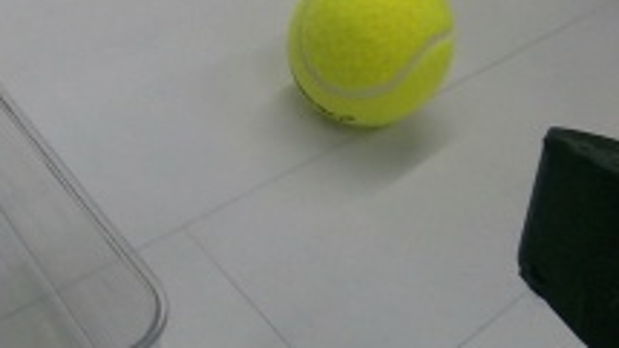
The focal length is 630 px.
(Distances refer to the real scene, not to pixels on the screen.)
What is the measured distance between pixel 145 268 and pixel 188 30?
21.8 centimetres

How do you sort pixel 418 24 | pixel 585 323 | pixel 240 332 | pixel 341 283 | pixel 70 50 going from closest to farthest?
pixel 585 323 → pixel 240 332 → pixel 341 283 → pixel 418 24 → pixel 70 50

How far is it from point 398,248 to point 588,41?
0.196 m

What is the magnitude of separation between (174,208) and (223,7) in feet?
0.477

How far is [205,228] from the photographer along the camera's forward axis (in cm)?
22.5

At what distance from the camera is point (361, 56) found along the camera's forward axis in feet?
0.781

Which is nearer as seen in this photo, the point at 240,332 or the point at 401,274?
the point at 240,332

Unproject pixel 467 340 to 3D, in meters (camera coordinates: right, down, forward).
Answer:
(0.051, 0.055, 0.211)

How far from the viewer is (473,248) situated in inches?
9.44

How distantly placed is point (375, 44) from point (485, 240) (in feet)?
0.273

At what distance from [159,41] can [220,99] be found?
0.170 ft

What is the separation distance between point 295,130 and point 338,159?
0.077ft

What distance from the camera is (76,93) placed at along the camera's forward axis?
266mm

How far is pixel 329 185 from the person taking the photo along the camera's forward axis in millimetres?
251

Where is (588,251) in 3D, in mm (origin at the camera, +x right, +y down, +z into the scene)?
(37, 11, 89)

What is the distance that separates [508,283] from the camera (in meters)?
0.231

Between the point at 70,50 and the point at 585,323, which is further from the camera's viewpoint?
the point at 70,50

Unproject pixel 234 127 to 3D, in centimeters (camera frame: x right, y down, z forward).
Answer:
(-3.3, -1.9, 26.6)

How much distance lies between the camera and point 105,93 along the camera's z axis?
0.269 metres

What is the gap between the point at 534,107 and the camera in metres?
0.310

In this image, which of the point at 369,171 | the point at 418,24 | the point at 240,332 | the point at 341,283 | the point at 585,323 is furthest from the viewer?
the point at 369,171

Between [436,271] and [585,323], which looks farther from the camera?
[436,271]

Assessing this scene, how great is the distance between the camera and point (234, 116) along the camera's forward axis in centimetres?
27.2
